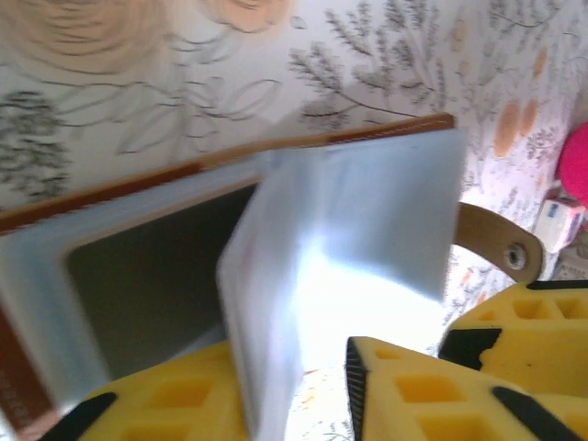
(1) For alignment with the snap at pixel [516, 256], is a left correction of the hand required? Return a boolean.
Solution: False
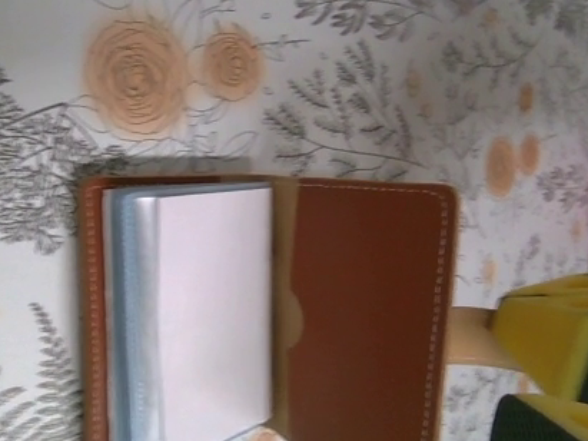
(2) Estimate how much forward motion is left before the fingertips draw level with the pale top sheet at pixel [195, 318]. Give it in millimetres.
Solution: 89 millimetres.
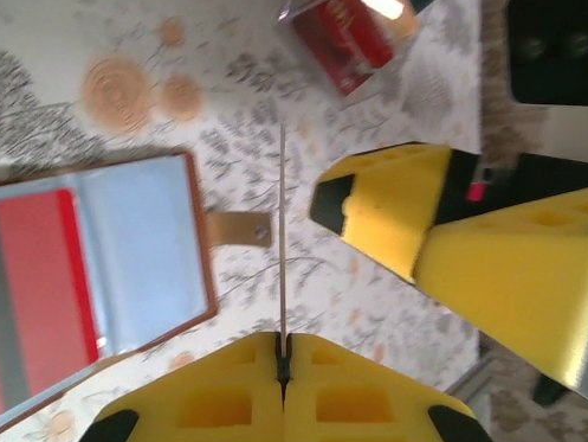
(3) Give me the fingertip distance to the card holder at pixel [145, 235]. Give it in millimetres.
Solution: 168 millimetres.
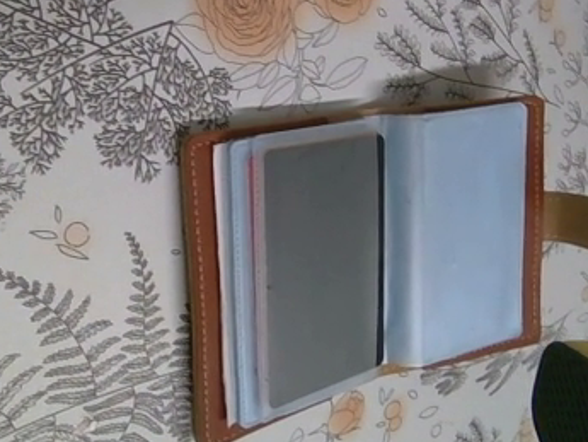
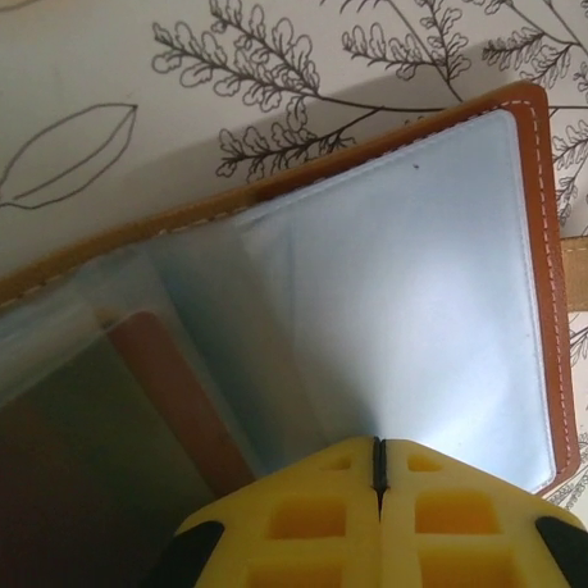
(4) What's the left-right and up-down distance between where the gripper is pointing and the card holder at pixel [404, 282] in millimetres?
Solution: 4 millimetres to the right; 34 millimetres up.
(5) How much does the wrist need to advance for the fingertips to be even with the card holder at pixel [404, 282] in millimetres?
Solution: 8 millimetres.
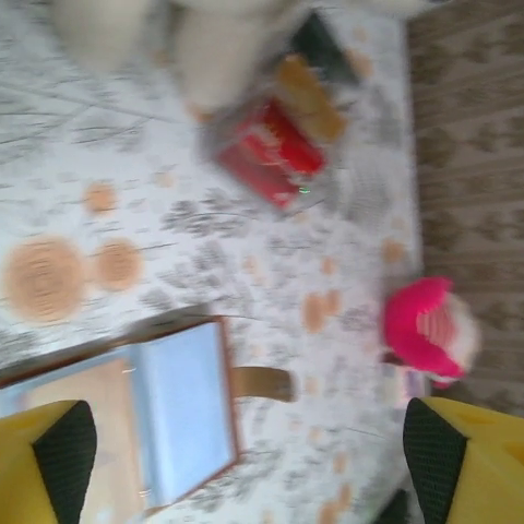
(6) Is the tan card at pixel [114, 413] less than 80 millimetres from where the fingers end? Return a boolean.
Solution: False
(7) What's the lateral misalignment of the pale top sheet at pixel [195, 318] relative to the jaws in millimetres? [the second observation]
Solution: 13 millimetres to the left.
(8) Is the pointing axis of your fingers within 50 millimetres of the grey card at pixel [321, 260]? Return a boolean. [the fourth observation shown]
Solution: False
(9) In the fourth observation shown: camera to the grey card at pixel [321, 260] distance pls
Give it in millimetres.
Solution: 221 millimetres.
